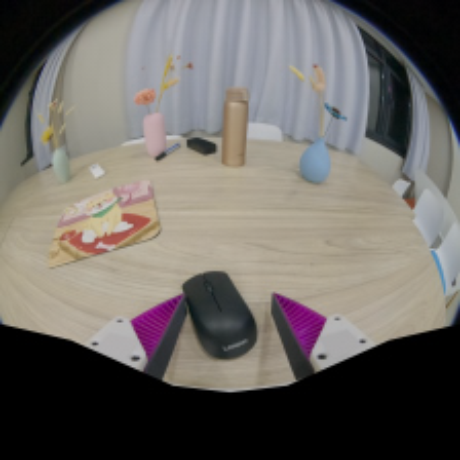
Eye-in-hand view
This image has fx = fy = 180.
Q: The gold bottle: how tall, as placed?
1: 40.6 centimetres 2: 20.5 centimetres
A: 2
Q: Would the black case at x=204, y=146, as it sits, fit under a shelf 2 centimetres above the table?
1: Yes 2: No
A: 2
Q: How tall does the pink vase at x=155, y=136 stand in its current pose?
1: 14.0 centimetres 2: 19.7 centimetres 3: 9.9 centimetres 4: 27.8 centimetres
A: 1
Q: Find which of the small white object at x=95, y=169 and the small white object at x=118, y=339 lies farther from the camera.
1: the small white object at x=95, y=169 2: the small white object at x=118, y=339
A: 1
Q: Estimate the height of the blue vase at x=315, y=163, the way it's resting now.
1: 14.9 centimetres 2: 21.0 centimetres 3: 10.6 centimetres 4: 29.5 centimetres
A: 3
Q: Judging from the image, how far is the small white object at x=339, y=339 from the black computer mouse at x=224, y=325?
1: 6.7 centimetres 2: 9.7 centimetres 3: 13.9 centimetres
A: 2
